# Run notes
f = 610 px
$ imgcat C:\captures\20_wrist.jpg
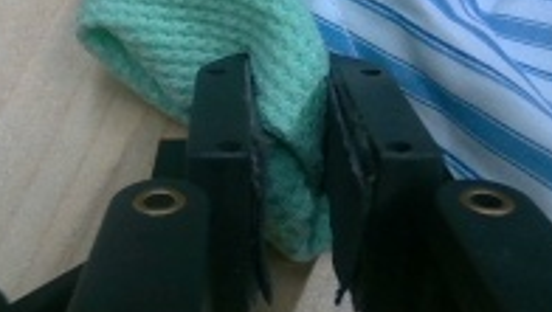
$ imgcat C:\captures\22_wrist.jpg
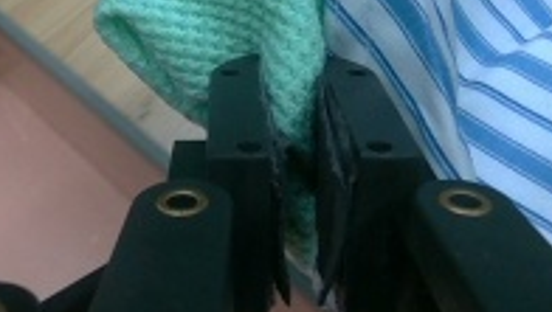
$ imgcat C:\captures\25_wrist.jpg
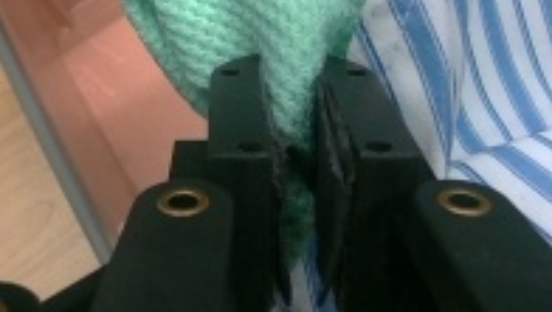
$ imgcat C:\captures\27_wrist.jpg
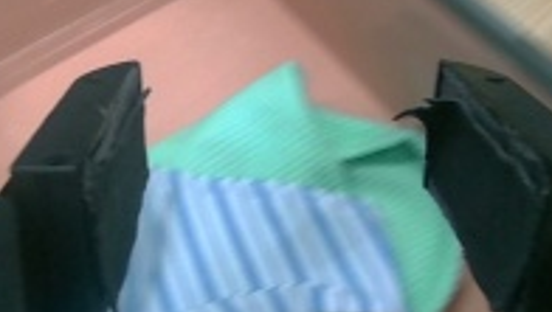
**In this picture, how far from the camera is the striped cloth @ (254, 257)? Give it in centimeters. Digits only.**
22.6

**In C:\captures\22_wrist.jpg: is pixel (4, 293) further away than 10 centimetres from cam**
no

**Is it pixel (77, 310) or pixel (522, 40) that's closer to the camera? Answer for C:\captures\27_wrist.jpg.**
pixel (77, 310)

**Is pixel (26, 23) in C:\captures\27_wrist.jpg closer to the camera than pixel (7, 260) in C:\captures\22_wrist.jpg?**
no

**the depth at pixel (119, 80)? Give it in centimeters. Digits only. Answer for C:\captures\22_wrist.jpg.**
29.7

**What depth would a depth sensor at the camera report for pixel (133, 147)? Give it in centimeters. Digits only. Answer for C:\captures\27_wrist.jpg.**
9.6

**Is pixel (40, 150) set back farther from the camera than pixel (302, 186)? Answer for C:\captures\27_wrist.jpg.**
no

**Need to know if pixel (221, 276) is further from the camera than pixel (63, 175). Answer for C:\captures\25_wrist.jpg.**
no

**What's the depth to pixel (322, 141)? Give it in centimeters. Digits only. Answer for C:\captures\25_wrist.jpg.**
9.8

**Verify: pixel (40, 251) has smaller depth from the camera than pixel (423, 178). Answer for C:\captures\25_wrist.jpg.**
no

